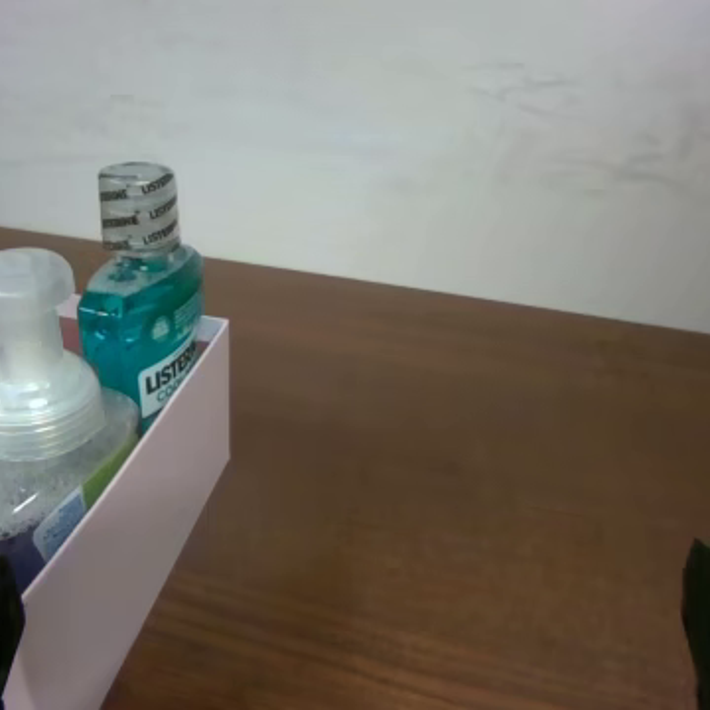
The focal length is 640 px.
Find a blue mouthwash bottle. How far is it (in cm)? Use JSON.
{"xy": [141, 308], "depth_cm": 26.5}
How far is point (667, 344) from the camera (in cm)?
56.1
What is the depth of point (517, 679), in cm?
27.0
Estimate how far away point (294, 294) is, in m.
0.593
